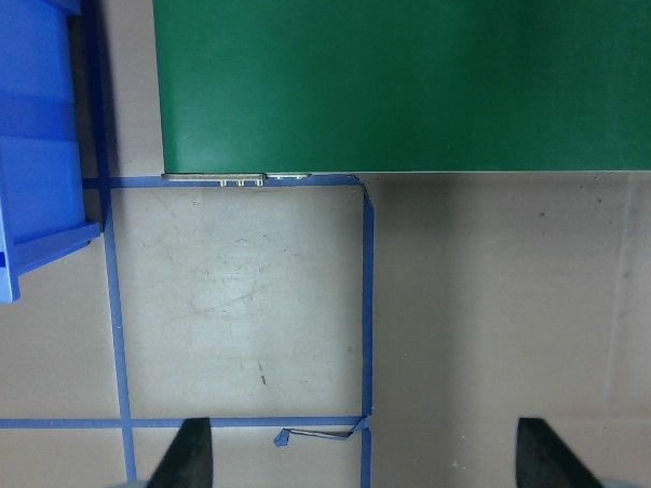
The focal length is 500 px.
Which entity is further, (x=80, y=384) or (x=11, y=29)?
(x=80, y=384)

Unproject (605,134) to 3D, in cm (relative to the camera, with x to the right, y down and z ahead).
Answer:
(21.2, -8.3, 37.9)

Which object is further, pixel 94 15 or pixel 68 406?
pixel 68 406

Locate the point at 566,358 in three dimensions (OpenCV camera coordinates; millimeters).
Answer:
(236, 113, 488)

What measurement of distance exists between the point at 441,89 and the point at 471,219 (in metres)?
0.14

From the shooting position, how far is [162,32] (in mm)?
366

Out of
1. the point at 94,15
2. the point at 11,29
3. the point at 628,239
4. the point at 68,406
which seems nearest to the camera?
the point at 11,29

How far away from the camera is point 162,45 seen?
0.37 metres

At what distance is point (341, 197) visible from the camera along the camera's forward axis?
458mm

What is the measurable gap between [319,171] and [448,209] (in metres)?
0.14

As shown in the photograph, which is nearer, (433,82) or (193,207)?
(433,82)

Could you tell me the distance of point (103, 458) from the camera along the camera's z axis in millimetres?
508

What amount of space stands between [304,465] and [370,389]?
10.7 centimetres

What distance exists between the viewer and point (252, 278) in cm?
47.3

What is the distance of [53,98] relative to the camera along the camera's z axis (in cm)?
40.5

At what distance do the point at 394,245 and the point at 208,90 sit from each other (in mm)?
212

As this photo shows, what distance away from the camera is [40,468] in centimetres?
51.1

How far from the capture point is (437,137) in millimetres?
379

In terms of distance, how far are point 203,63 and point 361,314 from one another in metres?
0.26

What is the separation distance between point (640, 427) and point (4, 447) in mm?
645

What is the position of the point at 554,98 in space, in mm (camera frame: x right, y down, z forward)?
(171, -109, 374)

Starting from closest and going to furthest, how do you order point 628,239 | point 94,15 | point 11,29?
point 11,29 → point 94,15 → point 628,239

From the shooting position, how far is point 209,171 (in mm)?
385
